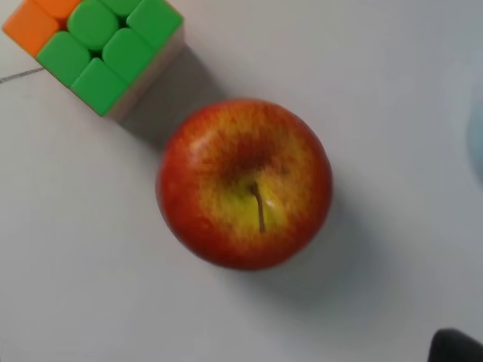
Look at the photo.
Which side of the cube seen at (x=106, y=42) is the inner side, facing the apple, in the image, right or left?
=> Right.
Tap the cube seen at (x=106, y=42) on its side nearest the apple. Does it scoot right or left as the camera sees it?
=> Left.
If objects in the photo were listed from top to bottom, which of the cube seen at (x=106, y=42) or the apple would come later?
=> The apple.
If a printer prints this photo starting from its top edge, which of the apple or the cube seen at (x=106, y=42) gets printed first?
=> The cube.
